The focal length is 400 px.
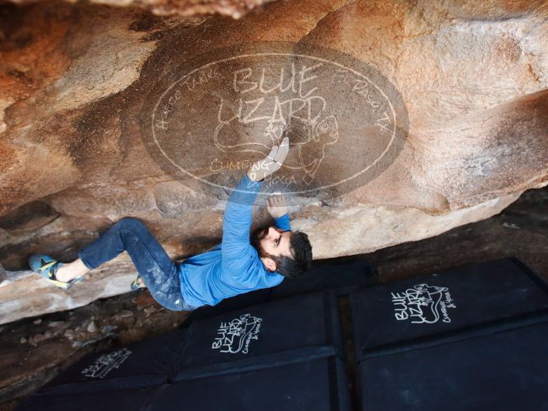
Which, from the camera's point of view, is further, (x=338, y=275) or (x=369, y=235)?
(x=338, y=275)

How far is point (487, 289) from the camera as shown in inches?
75.8

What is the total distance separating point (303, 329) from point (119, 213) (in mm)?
1021

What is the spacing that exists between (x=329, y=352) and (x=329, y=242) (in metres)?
0.54

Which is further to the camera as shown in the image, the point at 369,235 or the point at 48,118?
the point at 369,235

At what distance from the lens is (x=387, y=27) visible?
107cm

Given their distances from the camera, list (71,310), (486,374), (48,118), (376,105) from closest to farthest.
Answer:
(48,118), (376,105), (486,374), (71,310)

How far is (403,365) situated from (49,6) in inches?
67.3

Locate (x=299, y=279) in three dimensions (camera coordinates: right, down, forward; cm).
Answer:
(16, 45, 247)

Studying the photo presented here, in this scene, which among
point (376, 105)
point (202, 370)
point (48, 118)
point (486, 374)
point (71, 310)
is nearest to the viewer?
point (48, 118)

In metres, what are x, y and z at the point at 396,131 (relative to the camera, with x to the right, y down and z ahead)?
(0.43, -0.26, 1.41)

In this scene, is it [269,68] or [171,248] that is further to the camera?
[171,248]

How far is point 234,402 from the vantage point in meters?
1.70

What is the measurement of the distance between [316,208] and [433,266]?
3.29 ft

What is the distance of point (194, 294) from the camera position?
180 cm

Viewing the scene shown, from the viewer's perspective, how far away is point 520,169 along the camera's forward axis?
1.57 m

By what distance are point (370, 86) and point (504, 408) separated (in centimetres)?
122

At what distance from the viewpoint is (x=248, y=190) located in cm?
138

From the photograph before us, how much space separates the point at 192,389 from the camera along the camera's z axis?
1805mm

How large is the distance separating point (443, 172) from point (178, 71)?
3.45 feet

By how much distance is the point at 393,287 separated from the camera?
2120mm

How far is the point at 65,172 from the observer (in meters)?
1.33

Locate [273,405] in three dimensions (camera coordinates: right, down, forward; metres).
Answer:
(0.00, 0.82, 1.64)
